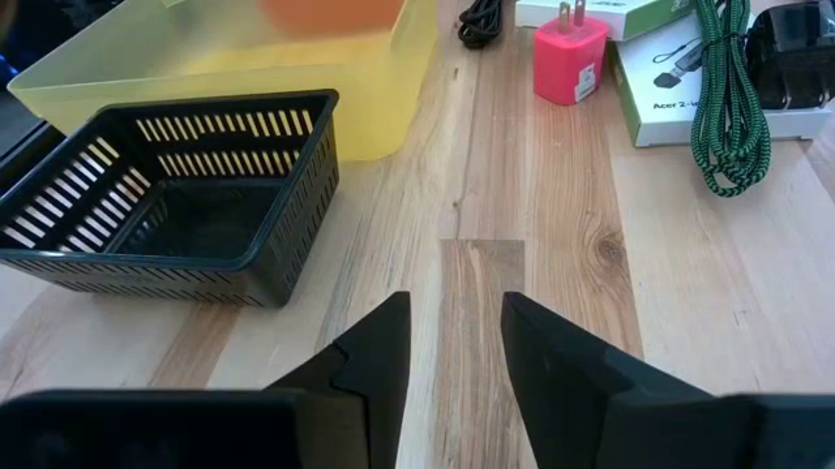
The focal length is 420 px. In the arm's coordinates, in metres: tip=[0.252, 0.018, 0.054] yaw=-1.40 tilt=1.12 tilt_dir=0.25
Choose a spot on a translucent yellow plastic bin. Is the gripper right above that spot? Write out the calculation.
Translucent yellow plastic bin: pixel (163, 51)
Spot straight below the gripper: (474, 408)
Offset right in the picture ≈ -0.244 m
Offset up in the picture ≈ 0.313 m
Picture right, in the arm's axes = (cos(yaw), sin(yaw)) = (cos(-1.40), sin(-1.40)) = (0.170, -0.985)
Picture up, in the arm's axes = (-sin(yaw), cos(yaw)) = (0.985, 0.170)
Move = offset right × picture right + offset up × picture up = -0.244 × (0.170, -0.985) + 0.313 × (0.985, 0.170) = (0.267, 0.294) m
Goal = tip + move = (0.252, 0.018) + (0.267, 0.294) = (0.519, 0.312) m
Length of the move = √(0.267² + 0.294²) = 0.397 m
Lined up (within 0.02 m)? 0.397 ≥ 0.02, so no
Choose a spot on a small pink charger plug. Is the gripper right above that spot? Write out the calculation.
Small pink charger plug: pixel (569, 39)
Spot straight below the gripper: (474, 408)
Offset right in the picture ≈ 0.072 m
Offset up in the picture ≈ 0.182 m
Picture right, in the arm's axes = (cos(yaw), sin(yaw)) = (cos(-1.40), sin(-1.40)) = (0.170, -0.985)
Picture up, in the arm's axes = (-sin(yaw), cos(yaw)) = (0.985, 0.170)
Move = offset right × picture right + offset up × picture up = 0.072 × (0.170, -0.985) + 0.182 × (0.985, 0.170) = (0.192, -0.040) m
Goal = tip + move = (0.252, 0.018) + (0.192, -0.040) = (0.444, -0.022) m
Length of the move = √(0.192² + (-0.040)²) = 0.196 m
Lined up (within 0.02 m)? 0.196 ≥ 0.02, so no
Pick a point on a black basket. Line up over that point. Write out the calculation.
Black basket: pixel (170, 209)
Spot straight below the gripper: (474, 408)
Offset right in the picture ≈ -0.175 m
Offset up in the picture ≈ 0.129 m
Picture right, in the arm's axes = (cos(yaw), sin(yaw)) = (cos(-1.40), sin(-1.40)) = (0.170, -0.985)
Picture up, in the arm's axes = (-sin(yaw), cos(yaw)) = (0.985, 0.170)
Move = offset right × picture right + offset up × picture up = -0.175 × (0.170, -0.985) + 0.129 × (0.985, 0.170) = (0.097, 0.194) m
Goal = tip + move = (0.252, 0.018) + (0.097, 0.194) = (0.349, 0.212) m
Length of the move = √(0.097² + 0.194²) = 0.217 m
Already lined up (within 0.02 m)? 0.217 ≥ 0.02, so no
